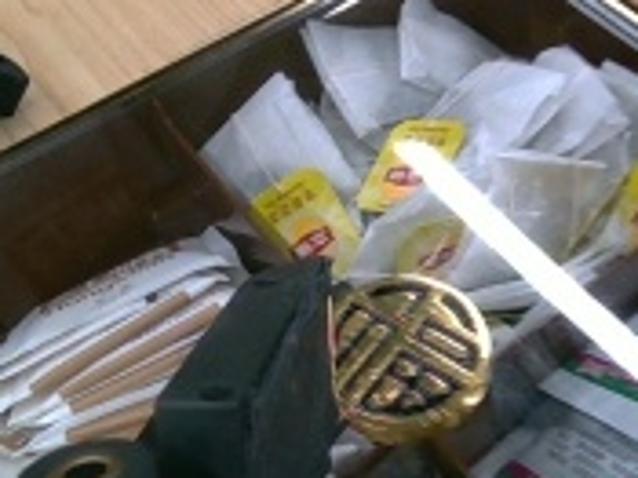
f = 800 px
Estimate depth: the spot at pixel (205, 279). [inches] 8.7
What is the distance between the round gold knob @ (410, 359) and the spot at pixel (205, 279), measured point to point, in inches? 3.3
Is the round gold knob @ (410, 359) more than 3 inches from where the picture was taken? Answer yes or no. Yes
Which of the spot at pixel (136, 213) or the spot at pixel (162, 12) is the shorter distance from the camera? spot at pixel (136, 213)
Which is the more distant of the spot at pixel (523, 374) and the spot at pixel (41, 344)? spot at pixel (41, 344)
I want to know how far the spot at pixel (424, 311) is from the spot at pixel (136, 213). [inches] 5.1
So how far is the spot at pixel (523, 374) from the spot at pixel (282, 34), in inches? 5.0
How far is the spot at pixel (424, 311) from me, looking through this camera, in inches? 6.2
